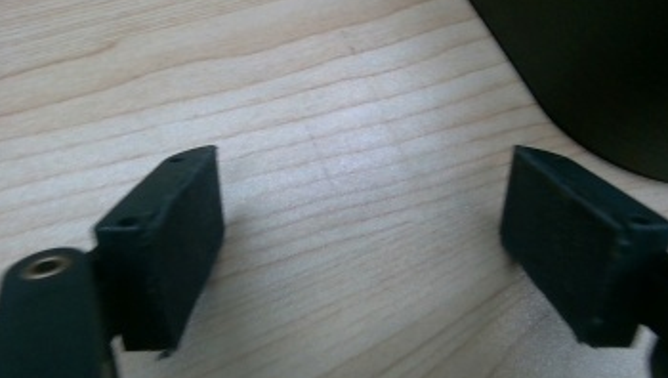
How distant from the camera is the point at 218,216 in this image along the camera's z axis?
9.7 centimetres

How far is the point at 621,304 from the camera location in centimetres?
6.4

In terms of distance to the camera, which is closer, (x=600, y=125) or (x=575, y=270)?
(x=575, y=270)

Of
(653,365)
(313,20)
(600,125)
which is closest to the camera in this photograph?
(653,365)

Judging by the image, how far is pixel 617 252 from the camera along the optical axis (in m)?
0.061

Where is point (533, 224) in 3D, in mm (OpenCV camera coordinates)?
(39, 7, 80)

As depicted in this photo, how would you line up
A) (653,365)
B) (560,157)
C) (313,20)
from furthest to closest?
(313,20) > (560,157) > (653,365)

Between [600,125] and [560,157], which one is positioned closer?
[560,157]

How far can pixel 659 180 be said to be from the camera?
0.107 m

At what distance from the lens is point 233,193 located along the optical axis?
4.23 inches

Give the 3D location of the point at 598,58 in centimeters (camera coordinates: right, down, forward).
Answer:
(6.2, -3.0, 9.5)

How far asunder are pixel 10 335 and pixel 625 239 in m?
0.084

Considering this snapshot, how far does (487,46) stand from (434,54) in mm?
17

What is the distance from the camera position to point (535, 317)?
95mm

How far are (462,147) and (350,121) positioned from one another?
32 millimetres

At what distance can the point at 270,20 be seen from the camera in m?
0.133

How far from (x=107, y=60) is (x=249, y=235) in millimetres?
74

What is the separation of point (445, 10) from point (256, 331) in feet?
0.375

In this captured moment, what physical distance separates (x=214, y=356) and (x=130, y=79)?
0.084m

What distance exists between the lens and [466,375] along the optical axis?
89 mm

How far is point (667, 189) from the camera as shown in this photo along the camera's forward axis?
108mm

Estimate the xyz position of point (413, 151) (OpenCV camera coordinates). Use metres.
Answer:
(0.022, -0.010, 0.113)

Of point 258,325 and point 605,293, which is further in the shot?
point 258,325
